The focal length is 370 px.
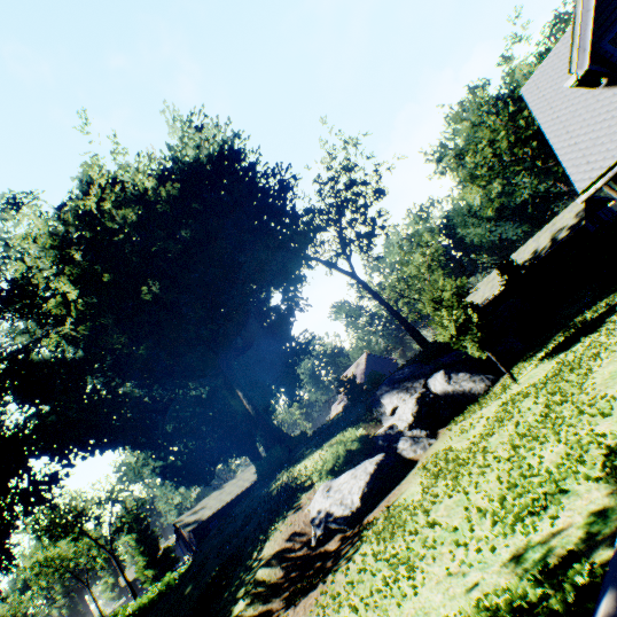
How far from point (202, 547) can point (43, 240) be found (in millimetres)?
22818

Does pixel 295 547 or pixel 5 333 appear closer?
pixel 295 547

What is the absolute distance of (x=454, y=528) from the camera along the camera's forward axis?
6949mm

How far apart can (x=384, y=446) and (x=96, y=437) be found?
794 inches

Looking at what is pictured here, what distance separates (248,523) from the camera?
17598mm

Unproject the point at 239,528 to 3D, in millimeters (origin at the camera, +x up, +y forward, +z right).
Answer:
(-11206, 18348, -3590)

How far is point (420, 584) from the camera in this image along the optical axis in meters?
5.97

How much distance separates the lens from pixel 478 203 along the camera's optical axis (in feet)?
251

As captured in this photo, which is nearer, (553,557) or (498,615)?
(498,615)

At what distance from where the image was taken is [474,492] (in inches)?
313

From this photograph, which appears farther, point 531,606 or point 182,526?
point 182,526

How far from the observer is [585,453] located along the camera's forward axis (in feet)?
20.2

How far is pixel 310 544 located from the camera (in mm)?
11989

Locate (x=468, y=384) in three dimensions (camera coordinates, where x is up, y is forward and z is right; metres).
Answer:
(-3.49, 17.18, 7.25)

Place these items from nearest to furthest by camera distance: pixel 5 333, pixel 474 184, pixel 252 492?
pixel 252 492, pixel 5 333, pixel 474 184

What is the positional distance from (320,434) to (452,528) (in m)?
15.7

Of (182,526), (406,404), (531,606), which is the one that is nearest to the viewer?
(531,606)

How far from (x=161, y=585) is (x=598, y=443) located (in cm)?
4155

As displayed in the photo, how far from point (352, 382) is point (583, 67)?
4465cm

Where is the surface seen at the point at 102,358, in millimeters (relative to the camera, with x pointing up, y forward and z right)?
(-3399, 24223, -14122)

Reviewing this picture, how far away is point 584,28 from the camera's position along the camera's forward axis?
8.21 meters

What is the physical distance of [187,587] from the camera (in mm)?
18104

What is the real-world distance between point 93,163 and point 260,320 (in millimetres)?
26826
